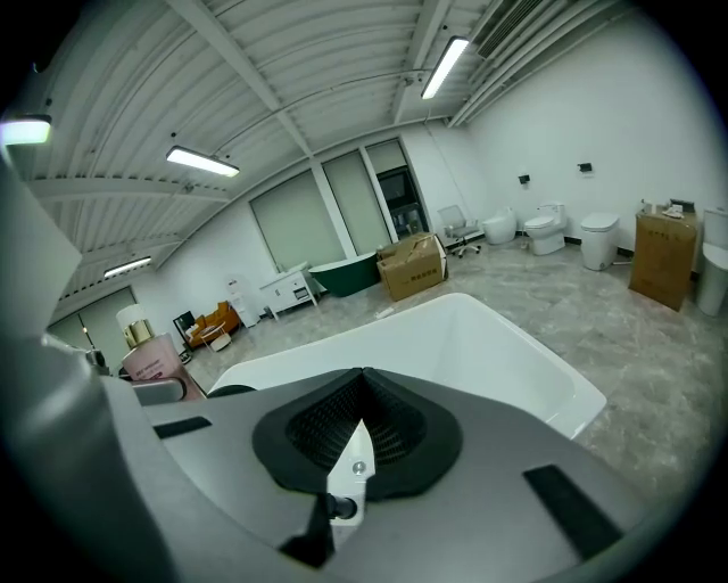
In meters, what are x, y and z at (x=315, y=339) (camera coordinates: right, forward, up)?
(-0.644, 2.066, -0.674)

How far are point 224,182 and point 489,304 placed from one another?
4.46m

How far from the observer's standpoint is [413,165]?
9.844 feet

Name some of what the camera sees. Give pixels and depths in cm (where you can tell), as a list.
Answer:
- tub [478,329]: 61.0 cm
- bottle [148,355]

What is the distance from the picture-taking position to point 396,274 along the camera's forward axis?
6.824 ft

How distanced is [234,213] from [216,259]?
1.21 meters

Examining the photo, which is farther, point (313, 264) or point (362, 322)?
point (313, 264)

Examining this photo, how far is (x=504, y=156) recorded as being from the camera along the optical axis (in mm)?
2146

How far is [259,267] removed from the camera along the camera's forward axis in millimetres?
3506

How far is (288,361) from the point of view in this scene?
0.84 metres

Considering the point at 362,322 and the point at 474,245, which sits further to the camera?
the point at 474,245

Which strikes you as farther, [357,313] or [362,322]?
[357,313]

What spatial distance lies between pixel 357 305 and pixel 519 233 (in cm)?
335.3

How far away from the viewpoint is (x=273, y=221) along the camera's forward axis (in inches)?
131.98

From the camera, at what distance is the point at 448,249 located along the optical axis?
3.34 meters

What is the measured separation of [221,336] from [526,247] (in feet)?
19.23

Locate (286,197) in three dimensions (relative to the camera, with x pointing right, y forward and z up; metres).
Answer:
(-1.707, 3.217, 1.871)

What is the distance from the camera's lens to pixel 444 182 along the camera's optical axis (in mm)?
3065
